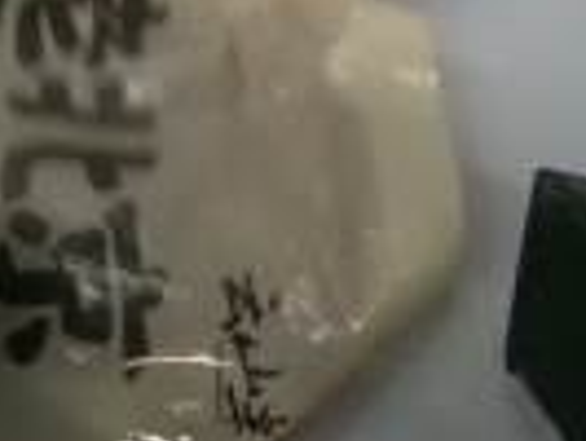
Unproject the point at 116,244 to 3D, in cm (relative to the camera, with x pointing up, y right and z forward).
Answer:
(-0.3, -1.9, 10.2)

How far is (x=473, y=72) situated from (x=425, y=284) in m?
0.037

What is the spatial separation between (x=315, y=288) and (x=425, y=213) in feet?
0.053

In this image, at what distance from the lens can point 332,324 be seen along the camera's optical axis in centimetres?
10.2

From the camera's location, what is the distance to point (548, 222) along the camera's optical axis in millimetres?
93

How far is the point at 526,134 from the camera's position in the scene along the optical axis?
0.418 ft

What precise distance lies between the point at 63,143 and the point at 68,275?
0.053 feet

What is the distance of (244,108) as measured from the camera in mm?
112

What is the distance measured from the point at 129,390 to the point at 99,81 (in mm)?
37

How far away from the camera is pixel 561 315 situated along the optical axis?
92 mm

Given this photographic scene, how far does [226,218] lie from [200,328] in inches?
0.50

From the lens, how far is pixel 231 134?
0.110 metres

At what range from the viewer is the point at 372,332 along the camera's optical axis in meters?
0.104

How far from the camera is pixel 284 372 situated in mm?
100

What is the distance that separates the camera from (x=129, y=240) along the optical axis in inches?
4.02

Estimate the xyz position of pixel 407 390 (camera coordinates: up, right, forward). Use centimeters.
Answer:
(-1.9, 1.2, 11.1)

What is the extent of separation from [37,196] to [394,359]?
4.5 cm

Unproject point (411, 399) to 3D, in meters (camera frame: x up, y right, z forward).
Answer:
(-0.020, 0.013, 0.111)
